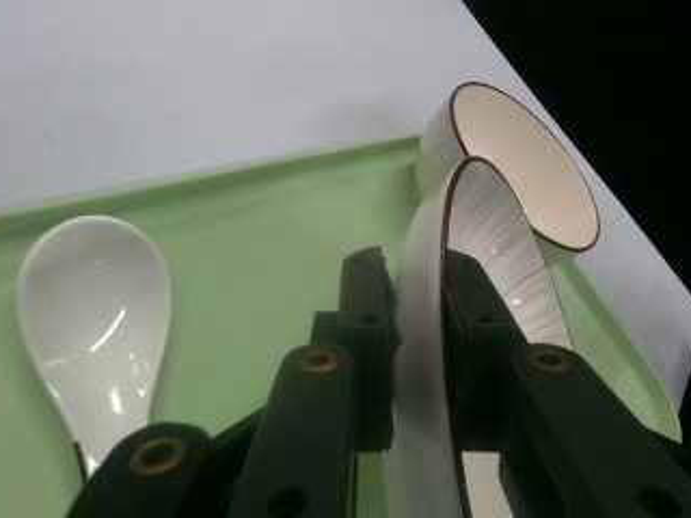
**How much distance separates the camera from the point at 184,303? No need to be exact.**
around 18 cm

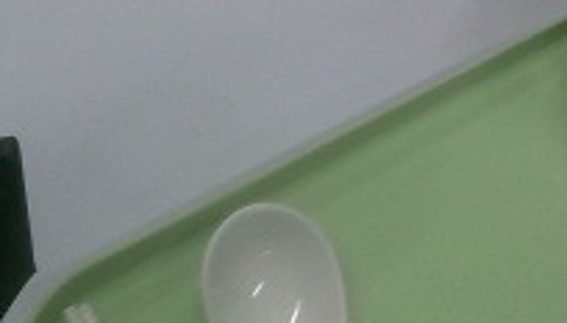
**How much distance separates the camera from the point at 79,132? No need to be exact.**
around 23 cm

